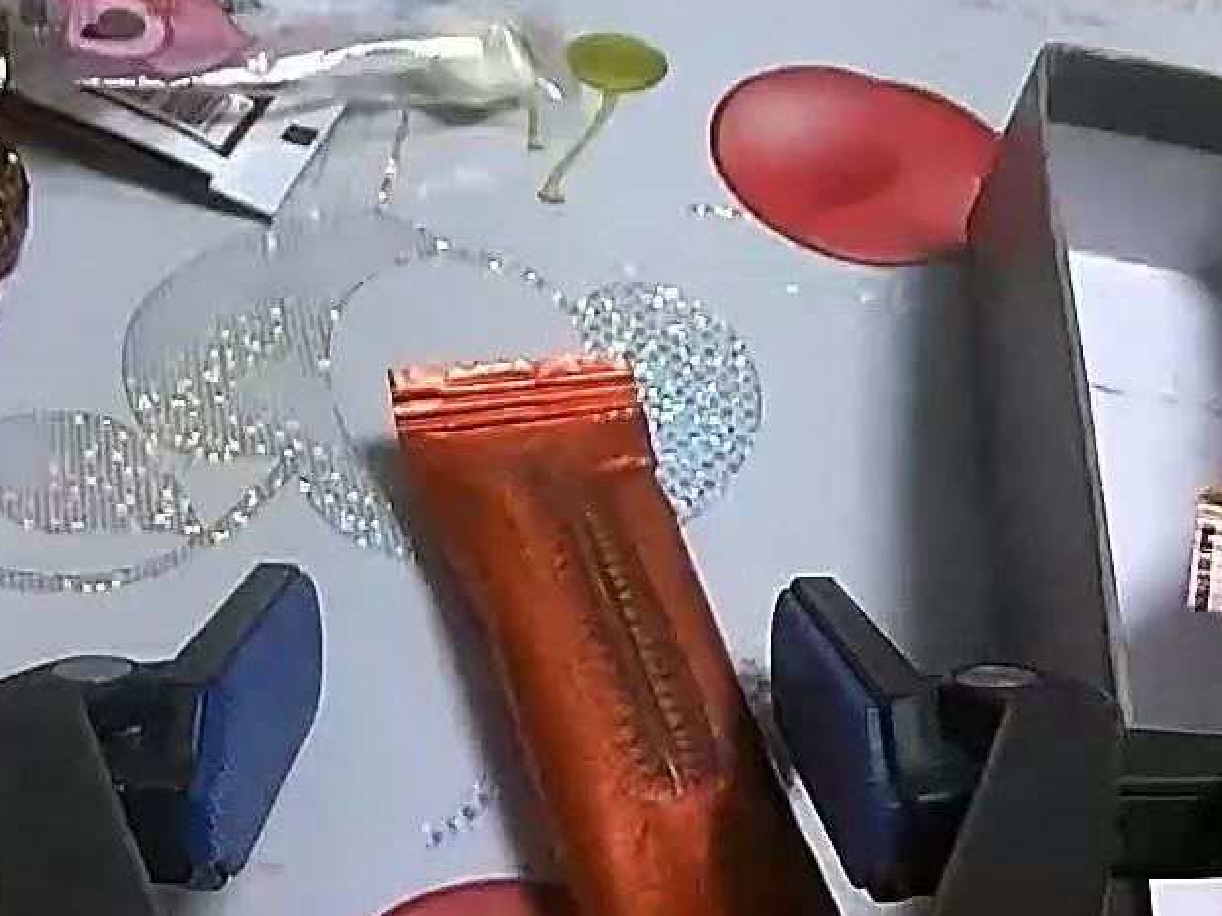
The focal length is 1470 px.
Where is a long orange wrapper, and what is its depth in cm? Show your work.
Position in the image: (524, 461)
Opposite edges: (520, 738), (727, 658)
Size in pixels = √((727 − 520)² + (738 − 658)²) = 222 px
Real size ≈ 2.3 cm
Depth = focal length × real size ÷ size in pixels = 1470 × 2.3 ÷ 222 = 15.2 cm
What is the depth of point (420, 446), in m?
0.172
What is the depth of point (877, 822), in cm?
10.2
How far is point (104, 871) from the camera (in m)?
0.070
